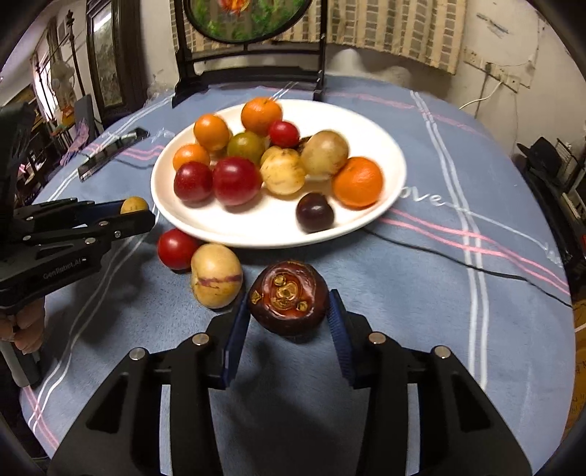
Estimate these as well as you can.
Question: Can you tell how far the dark brown mangosteen at [288, 297] is from the camera? Answer in a sentence.
Answer: It's about 0.106 meters away.

Question: How far does the camera sit from the pale striped fruit at [216, 275]? Tell me briefly.
Answer: About 0.119 meters from the camera.

Question: What's the distance from my viewpoint to the spot at pixel [270, 420]? Tell me briefly.
Answer: Estimated at 0.096 meters.

Question: checking depth order, the spot at pixel [347, 105] or the spot at pixel [244, 154] nearer the camera? Answer in a sentence.
Answer: That's the spot at pixel [244, 154].

Question: What's the camera's distance to the spot at pixel [441, 200]? Answer in a sentence.
Answer: It's 0.192 meters away.

Question: Does the spot at pixel [248, 204] lie beyond 0.3 meters of the camera?
Answer: No

Question: Which of the spot at pixel [426, 173] and the spot at pixel [370, 208] is at the front, depth-wise? Answer in a sentence.
Answer: Pretty sure it's the spot at pixel [370, 208].

